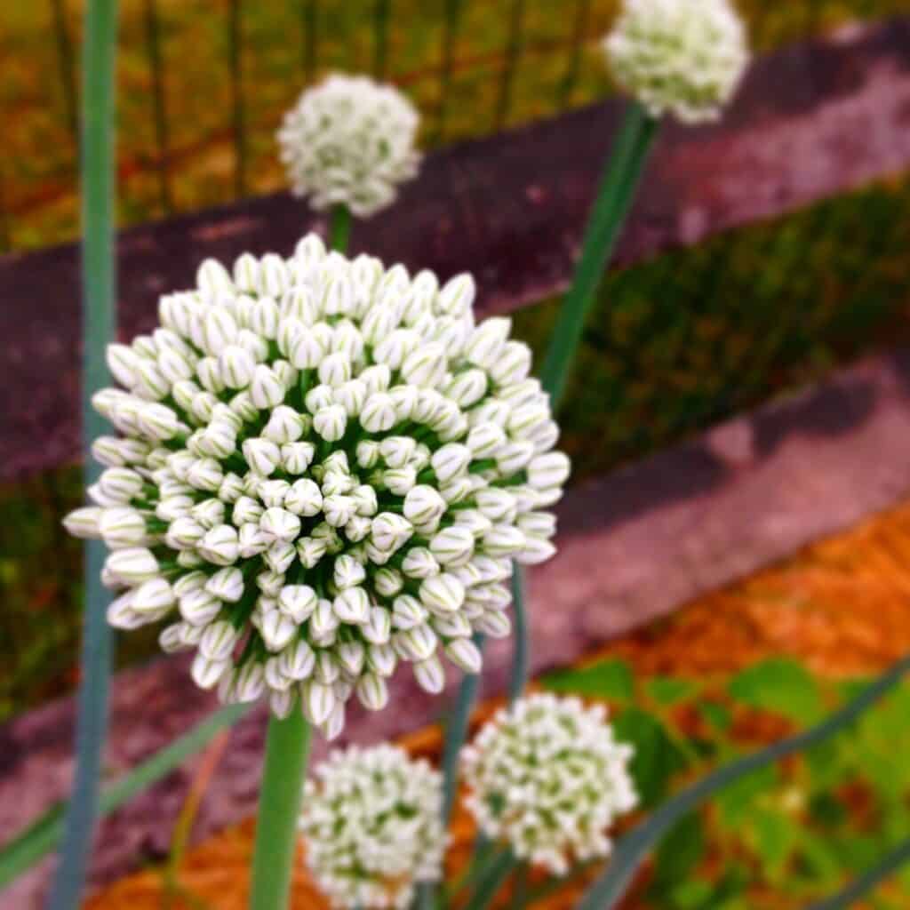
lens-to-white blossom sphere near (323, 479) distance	0.28 metres
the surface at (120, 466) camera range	0.29 metres
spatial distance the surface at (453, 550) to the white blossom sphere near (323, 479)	0.02 metres
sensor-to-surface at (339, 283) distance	0.30 metres
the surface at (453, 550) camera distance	0.28 metres
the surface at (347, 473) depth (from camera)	0.28 metres
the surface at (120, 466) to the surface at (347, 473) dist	0.04 metres
